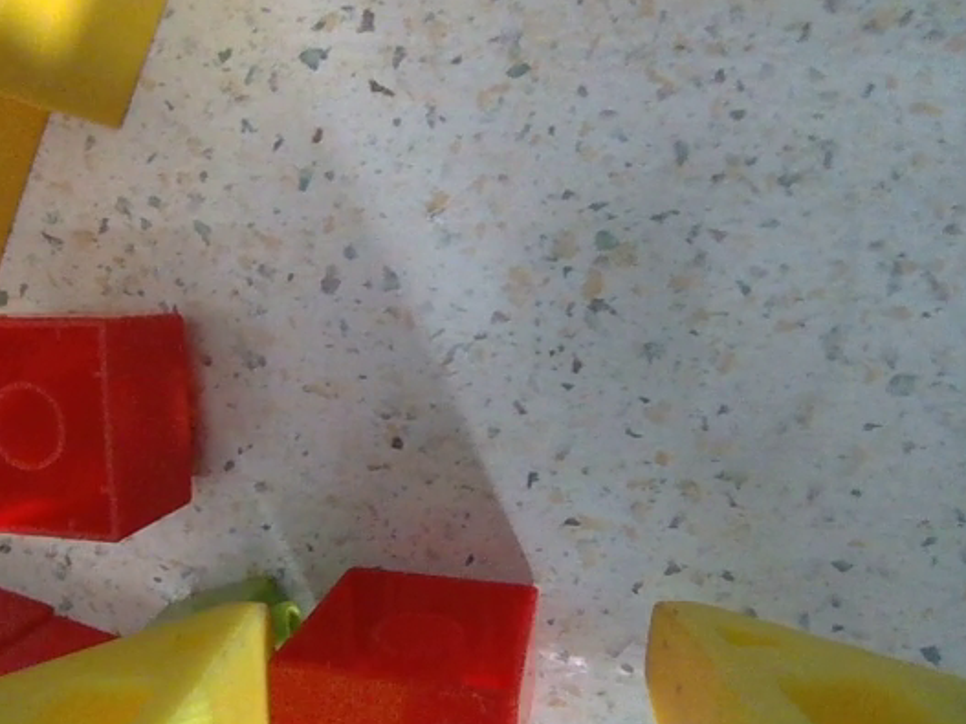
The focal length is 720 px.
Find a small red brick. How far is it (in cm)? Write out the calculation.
Pixel: (402, 697)
Edges: (269, 683), (527, 696)
Span in the image = √((527 − 269)² + (696 − 683)²) = 258 px
Physical span ≈ 3.2 cm
Depth = focal length × physical span / span in the image = 720 × 3.2 / 258 = 8.9 cm
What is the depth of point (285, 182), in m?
0.113
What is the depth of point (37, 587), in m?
0.133
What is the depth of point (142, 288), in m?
0.121
